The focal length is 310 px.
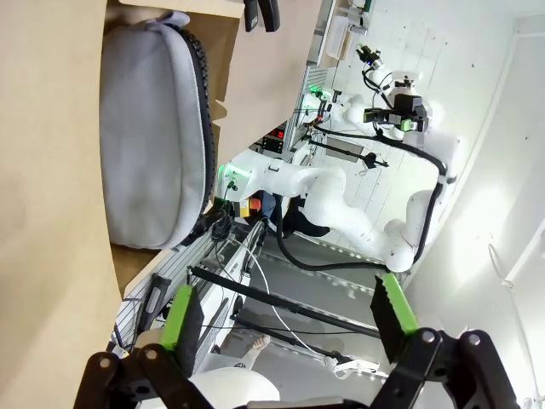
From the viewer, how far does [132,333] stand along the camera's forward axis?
2.395 ft

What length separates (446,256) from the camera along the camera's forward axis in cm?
327.7

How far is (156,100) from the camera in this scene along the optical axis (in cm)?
20.8

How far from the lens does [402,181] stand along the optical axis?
3.63 metres

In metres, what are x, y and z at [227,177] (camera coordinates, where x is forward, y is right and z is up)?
(0.989, -0.144, 0.102)

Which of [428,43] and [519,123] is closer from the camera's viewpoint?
[519,123]

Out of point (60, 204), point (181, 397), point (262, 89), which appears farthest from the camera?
point (262, 89)

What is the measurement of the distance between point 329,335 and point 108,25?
362.6 centimetres

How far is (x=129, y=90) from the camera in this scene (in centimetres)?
20.3

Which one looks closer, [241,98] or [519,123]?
[241,98]

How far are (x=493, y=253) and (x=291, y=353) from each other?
2.27 metres

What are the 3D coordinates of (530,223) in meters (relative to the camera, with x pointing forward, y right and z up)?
(1.765, 1.961, -0.110)

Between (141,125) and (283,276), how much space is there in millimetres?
3851

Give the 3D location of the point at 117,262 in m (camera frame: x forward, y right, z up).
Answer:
(0.265, -0.147, -0.050)

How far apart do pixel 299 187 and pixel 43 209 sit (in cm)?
86.9

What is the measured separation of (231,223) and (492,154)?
9.956 feet

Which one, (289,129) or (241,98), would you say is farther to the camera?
(289,129)

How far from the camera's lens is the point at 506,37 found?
2.36 m

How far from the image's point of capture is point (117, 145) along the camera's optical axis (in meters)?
0.22

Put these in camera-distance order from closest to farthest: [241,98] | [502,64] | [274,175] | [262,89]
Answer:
[241,98] → [262,89] → [274,175] → [502,64]

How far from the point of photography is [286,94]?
34.47 inches

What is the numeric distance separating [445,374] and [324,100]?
212.5 centimetres

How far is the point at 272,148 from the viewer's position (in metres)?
2.25
